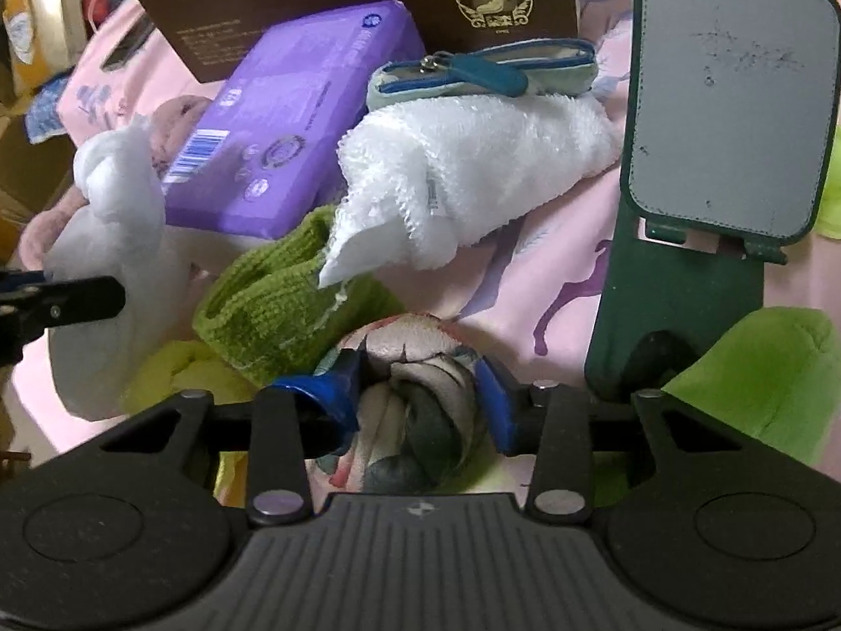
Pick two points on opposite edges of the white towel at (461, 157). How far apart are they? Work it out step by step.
True span ≈ 5.6 cm
Edges: (452, 96), (475, 243)
Span in the image = sqrt((475 - 452)^2 + (243 - 96)^2) = 149 px
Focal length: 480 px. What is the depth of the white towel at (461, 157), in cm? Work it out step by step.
Distance from the camera = focal length * true span / span in the image = 480 * 5.6 / 149 = 18.0 cm
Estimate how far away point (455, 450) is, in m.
0.138
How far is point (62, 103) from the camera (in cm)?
55.7
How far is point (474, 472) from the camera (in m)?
0.141
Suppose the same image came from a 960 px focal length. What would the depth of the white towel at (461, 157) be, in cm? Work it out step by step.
Distance from the camera = focal length * true span / span in the image = 960 * 5.6 / 149 = 36.1 cm
